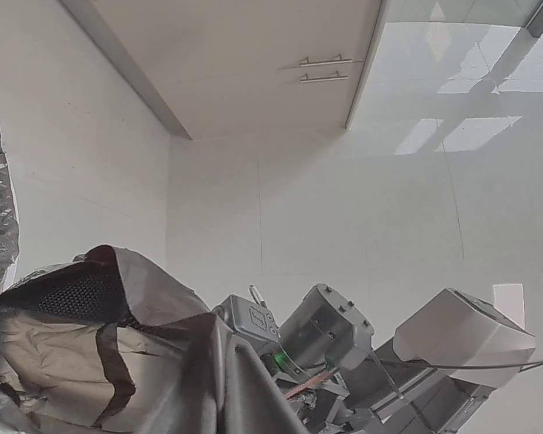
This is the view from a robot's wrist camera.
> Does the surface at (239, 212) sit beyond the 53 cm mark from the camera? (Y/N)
Y
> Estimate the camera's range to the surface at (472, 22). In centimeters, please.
Around 128.7 cm
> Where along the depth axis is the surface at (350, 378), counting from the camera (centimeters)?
Around 27.5 cm
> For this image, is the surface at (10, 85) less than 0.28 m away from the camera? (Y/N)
N
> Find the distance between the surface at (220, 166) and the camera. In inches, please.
Around 48.7 in
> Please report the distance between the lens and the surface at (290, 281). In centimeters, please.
Around 113.3 cm
